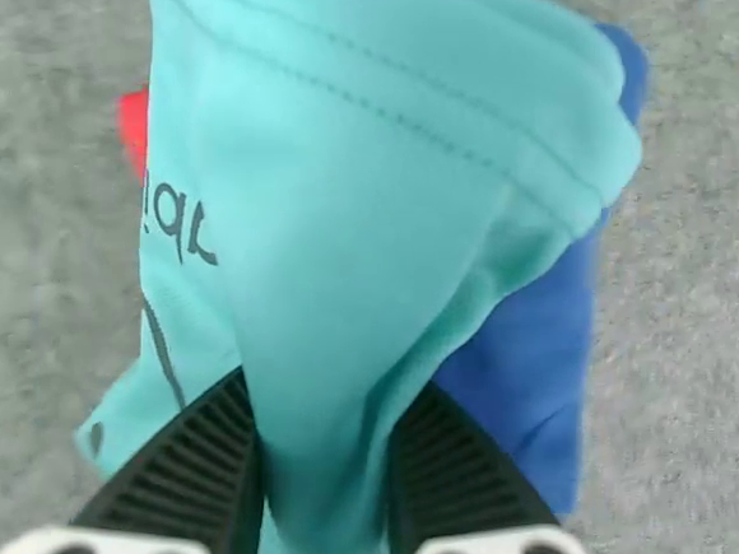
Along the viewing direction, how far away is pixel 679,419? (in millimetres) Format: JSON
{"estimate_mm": 313}
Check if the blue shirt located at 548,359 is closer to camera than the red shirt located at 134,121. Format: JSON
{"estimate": true}
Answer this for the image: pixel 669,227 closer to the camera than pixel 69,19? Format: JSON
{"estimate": false}
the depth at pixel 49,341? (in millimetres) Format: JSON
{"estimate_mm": 244}
